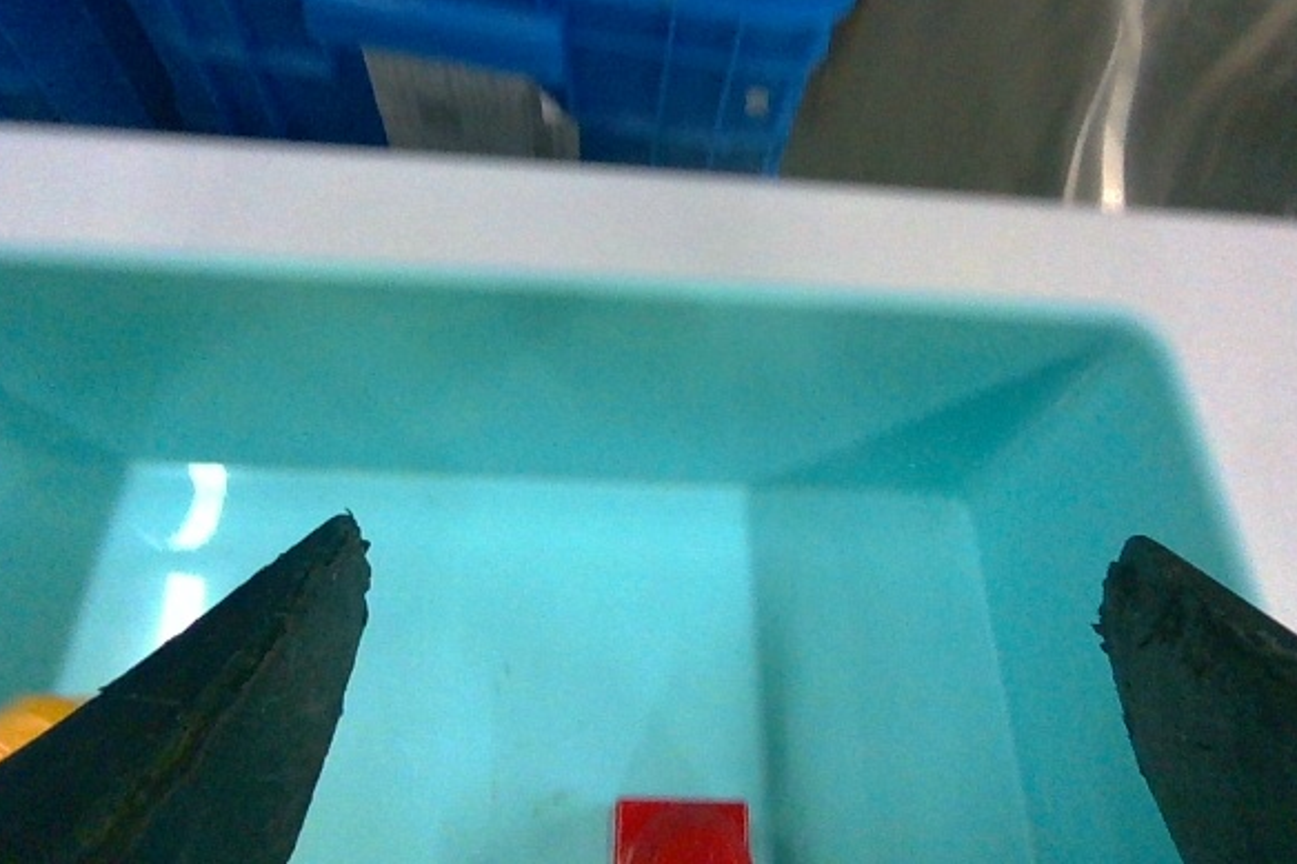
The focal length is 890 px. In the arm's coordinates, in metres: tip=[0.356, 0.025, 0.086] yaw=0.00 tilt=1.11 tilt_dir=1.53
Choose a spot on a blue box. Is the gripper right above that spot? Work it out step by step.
Blue box: at (767, 547)
Spot straight below the gripper: (640, 772)
Gap right in the picture ≈ 0.037 m
Gap up in the picture ≈ 0.065 m
Picture right, in the arm's axes = (cos(yaw), sin(yaw)) = (cos(0.00), sin(0.00)) = (1.000, 0.000)
Picture up, in the arm's axes = (-sin(yaw), cos(yaw)) = (0.000, 1.000)
Move = gap right · picture right + gap up · picture up = 0.037 · (1.000, 0.000) + 0.065 · (0.000, 1.000) = (0.037, 0.065) m
New position = tip + move = (0.356, 0.025) + (0.037, 0.065) = (0.393, 0.090) m
Length of the move = √(0.037² + 0.065²) = 0.075 m
Lined up (within 0.02 m)? 0.075 ≥ 0.02, so no
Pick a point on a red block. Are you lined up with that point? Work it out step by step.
Red block: at (674, 829)
Spot straight below the gripper: (640, 772)
Gap right in the picture ≈ 0.007 m
Gap up in the picture ≈ -0.016 m
Picture right, in the arm's axes = (cos(yaw), sin(yaw)) = (cos(0.00), sin(0.00)) = (1.000, 0.000)
Picture up, in the arm's axes = (-sin(yaw), cos(yaw)) = (0.000, 1.000)
Move = gap right · picture right + gap up · picture up = 0.007 · (1.000, 0.000) + (-0.016) · (0.000, 1.000) = (0.007, -0.016) m
New position = tip + move = (0.356, 0.025) + (0.007, -0.016) = (0.363, 0.009) m
Length of the move = √(0.007² + (-0.016)²) = 0.017 m
Lined up (within 0.02 m)? 0.017 < 0.02, so yes
